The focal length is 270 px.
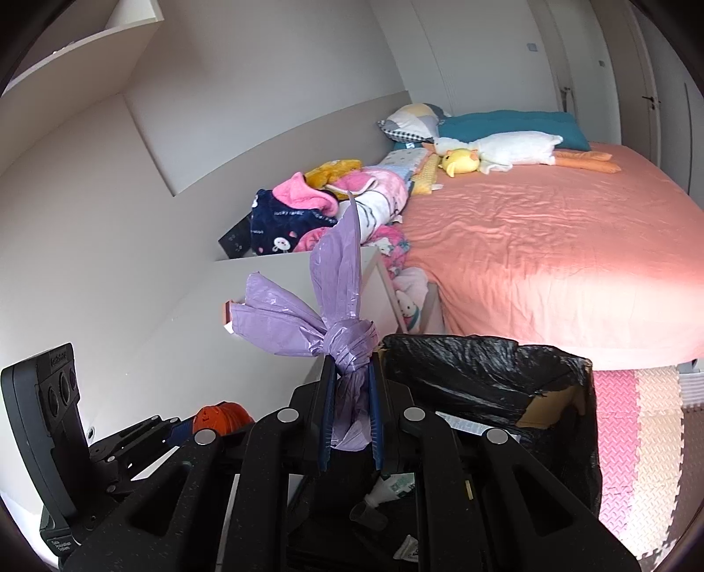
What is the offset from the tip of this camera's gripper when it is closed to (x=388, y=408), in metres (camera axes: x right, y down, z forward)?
(0.011, 0.000, -0.046)

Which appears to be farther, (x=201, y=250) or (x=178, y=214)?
(x=201, y=250)

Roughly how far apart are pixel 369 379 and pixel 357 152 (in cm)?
146.6

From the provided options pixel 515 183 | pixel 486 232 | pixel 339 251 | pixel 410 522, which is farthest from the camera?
pixel 515 183

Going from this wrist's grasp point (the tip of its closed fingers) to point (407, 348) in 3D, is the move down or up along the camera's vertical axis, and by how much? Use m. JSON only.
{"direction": "down", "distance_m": 0.040}

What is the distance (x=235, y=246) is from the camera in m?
0.733

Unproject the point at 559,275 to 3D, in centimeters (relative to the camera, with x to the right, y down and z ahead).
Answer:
(58.4, -6.1, 59.7)

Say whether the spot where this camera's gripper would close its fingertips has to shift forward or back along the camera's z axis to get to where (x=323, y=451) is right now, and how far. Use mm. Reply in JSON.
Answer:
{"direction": "back", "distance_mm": 58}

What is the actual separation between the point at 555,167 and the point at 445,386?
1349 mm

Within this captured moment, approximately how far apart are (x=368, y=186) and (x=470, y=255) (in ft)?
1.339

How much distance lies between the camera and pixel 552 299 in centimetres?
62.5

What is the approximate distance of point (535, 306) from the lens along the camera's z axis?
0.663m

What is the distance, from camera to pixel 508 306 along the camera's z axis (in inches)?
27.94

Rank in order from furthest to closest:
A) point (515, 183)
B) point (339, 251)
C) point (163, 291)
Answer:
point (515, 183) → point (163, 291) → point (339, 251)

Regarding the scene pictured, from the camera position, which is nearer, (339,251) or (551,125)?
(339,251)

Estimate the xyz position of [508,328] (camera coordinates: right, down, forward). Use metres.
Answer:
(0.492, 0.100, 0.746)

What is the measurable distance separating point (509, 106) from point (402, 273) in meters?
2.518

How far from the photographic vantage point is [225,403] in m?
0.173

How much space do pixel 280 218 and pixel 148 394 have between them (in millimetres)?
518

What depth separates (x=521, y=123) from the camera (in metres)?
1.154

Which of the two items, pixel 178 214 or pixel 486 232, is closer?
pixel 178 214

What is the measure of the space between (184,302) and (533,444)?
2.641 feet

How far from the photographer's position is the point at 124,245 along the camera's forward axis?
0.449 metres

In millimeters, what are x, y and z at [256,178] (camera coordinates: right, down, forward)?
(-310, -384, 782)

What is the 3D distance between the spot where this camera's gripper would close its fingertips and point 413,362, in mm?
297

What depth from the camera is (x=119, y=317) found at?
1.474 ft

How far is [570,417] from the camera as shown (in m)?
0.266
